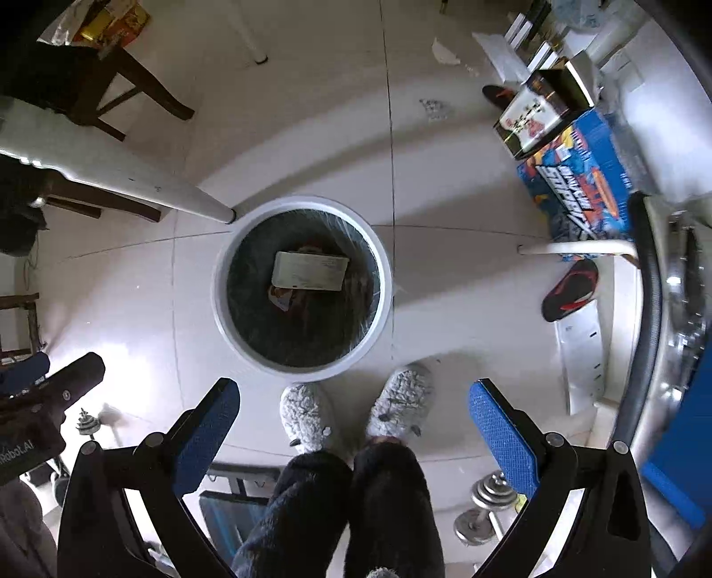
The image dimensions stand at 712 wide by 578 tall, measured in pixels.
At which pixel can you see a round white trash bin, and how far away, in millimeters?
(386, 284), 321 millimeters

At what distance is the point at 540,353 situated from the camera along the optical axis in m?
0.579

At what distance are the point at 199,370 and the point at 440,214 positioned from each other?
727 mm

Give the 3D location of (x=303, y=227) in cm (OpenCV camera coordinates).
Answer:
(-8.0, -11.6, 40.2)

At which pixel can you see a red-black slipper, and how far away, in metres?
(569, 288), 0.548 metres

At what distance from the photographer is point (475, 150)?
55.7 centimetres

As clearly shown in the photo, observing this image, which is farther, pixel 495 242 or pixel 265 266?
pixel 495 242

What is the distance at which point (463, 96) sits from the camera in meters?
0.545

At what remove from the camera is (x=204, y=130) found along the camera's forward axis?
0.599 metres

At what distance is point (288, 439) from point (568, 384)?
0.774m

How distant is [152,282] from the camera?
633 mm

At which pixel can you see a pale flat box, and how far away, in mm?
[310,271], 493 mm

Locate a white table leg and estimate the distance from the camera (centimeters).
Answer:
(208,206), 48.2 centimeters

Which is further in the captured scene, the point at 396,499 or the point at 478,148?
the point at 478,148

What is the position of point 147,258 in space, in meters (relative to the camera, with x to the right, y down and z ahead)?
(-0.619, -0.135, 0.631)

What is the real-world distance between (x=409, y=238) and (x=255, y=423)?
594 mm

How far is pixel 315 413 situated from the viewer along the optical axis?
0.535 meters

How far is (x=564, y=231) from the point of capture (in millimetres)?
496

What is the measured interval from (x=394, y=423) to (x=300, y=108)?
0.799 meters

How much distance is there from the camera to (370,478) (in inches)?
15.47
